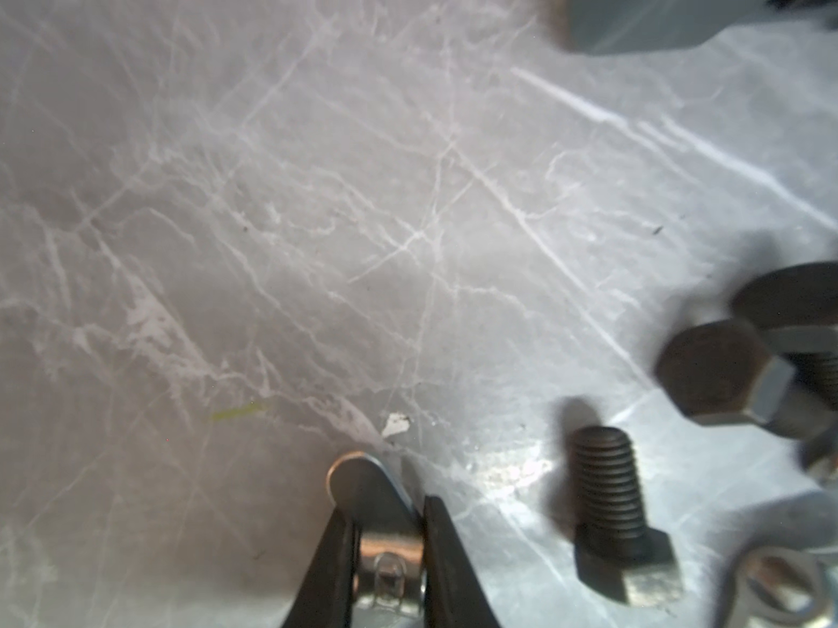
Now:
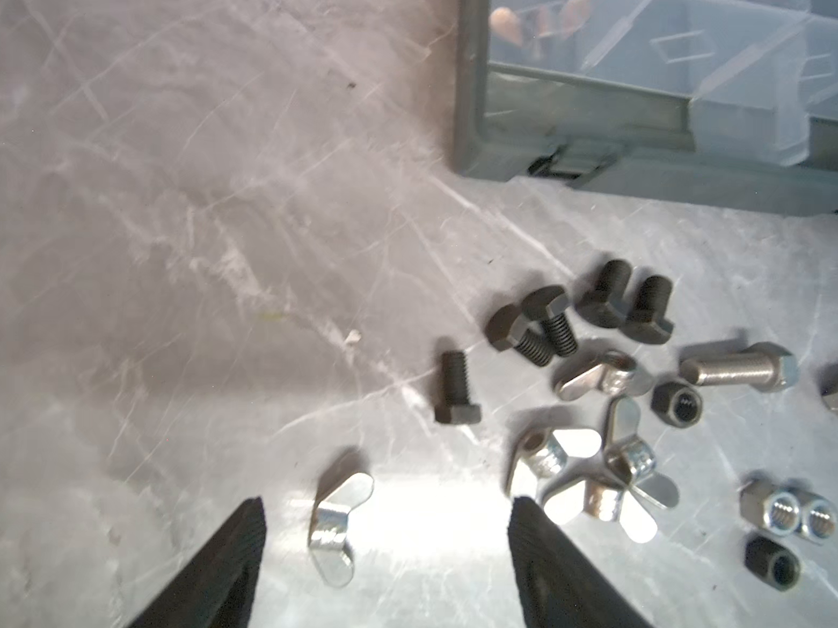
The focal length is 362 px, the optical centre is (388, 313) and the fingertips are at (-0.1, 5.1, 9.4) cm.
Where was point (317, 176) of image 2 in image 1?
[278, 116]
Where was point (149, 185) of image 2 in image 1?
out of view
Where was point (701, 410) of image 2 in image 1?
out of view
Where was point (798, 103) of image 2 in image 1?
out of view
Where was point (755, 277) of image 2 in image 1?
out of view
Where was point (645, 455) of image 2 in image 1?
out of view
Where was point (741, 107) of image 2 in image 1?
out of view
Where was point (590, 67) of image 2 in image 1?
out of view
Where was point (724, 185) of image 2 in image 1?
out of view
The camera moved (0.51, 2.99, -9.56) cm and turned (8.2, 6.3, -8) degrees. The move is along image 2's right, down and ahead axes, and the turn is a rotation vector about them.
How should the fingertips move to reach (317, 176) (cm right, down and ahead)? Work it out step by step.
Match in image 1: (278, 116)
Lens distortion: small
With the camera's turn undone = (278, 116) rotated by (-8.2, -6.3, 8) degrees = (267, 158)
Parallax in x = 267 - 317 = -50 px
Pixels from centre = 267 - 388 = -121 px
Depth = (focal length × move right - pixels from centre × move ahead) / parallax = (362 × 0.51 - (-121) × (-9.56)) / (-50) = (184.62 - 1156.76) / (-50) = -972.14 / (-50) = 19.4 cm
Right of the camera ≈ -3.8 cm
Down from the camera ≈ -6.9 cm
Offset = (right, down, depth) - fingertips = (-3.8, -6.9, 19.4) - (-0.1, 5.1, 9.4) = (-3.7, -12.0, 10.0) cm
If I closed now, would that point be between the fingertips? no
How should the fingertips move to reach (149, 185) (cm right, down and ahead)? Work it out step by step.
Match in image 1: out of view, so can't triangulate
Estimated depth ≈ 17.9 cm
Right of the camera ≈ -11.8 cm
Down from the camera ≈ -5.9 cm
Offset = (right, down, depth) - fingertips = (-11.8, -5.9, 17.9) - (-0.1, 5.1, 9.4) = (-11.7, -11.0, 8.5) cm
If I closed now, would that point be between the fingertips? no
